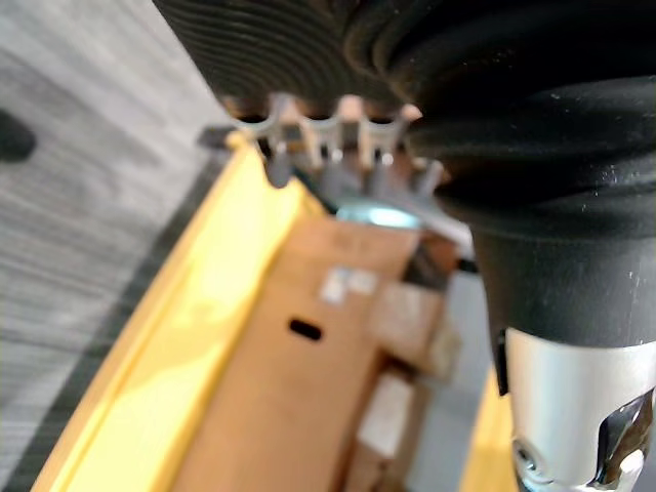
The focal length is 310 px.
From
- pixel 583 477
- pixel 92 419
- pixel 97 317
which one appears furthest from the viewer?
pixel 97 317

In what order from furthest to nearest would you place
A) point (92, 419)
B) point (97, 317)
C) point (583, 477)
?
point (97, 317)
point (92, 419)
point (583, 477)

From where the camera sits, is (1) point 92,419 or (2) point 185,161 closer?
(1) point 92,419

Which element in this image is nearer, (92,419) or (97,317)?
(92,419)

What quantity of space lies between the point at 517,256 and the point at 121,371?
584 millimetres

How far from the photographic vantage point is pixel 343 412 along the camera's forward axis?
45.7 cm

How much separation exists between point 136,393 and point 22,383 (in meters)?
0.231

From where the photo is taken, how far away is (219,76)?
9.8 centimetres

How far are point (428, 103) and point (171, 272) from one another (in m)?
0.559

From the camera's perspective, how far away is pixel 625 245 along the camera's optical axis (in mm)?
54

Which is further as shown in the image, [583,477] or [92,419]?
[92,419]

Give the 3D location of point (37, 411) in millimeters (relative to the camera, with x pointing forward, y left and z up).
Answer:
(556, 540, -279)

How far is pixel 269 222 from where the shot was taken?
0.631 metres

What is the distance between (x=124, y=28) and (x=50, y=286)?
48.0 cm

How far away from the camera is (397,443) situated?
0.436 metres

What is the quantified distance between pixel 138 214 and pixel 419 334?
591 millimetres

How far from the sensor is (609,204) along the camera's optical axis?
1.98 inches

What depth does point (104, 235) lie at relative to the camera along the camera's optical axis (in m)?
0.595

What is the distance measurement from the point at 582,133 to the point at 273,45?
0.075 m

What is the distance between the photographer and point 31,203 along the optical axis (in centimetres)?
50.7

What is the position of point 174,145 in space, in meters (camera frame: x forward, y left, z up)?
(0.667, 0.347, 0.237)

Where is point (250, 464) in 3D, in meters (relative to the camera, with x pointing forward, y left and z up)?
(0.495, 0.137, -0.330)

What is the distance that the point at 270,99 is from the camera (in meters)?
0.105
